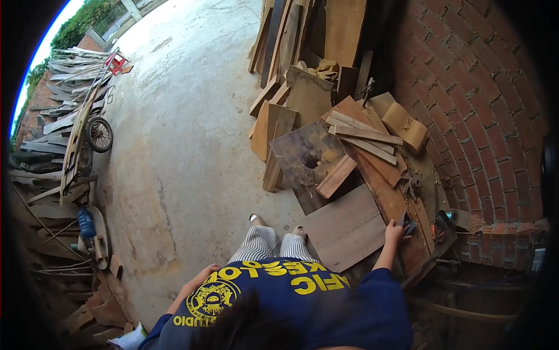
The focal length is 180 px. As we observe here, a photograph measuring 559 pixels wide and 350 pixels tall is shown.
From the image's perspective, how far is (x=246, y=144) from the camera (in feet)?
5.177

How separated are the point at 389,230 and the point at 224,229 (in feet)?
4.219

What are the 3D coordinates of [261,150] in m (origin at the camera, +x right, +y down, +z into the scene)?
(-0.162, -0.200, 1.438)

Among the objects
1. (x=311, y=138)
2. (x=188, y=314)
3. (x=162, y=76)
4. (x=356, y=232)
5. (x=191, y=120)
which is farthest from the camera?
(x=162, y=76)

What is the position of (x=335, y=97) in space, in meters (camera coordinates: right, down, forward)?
(0.367, -0.526, 1.095)

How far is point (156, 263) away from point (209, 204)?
977mm

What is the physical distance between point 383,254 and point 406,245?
0.572ft

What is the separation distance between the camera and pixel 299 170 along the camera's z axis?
70.8 cm

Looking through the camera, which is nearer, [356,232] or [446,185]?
[356,232]

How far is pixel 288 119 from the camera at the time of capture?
1.100m

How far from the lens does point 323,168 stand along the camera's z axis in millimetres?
700

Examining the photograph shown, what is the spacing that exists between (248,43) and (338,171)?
2279 mm

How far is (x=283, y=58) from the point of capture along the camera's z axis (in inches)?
49.57

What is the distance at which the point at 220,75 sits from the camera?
71.28 inches

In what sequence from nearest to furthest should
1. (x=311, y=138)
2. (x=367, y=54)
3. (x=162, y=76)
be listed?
(x=311, y=138) < (x=367, y=54) < (x=162, y=76)

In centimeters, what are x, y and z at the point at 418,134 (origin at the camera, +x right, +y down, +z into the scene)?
(63.8, -19.0, 64.0)

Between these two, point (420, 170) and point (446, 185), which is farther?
point (446, 185)

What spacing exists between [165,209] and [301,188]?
1.531 metres

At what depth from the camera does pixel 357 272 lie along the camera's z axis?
23.69 inches

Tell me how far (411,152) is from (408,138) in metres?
0.065

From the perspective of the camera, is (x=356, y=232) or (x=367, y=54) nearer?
(x=356, y=232)

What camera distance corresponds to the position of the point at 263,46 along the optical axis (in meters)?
1.403

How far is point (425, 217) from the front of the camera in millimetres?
600
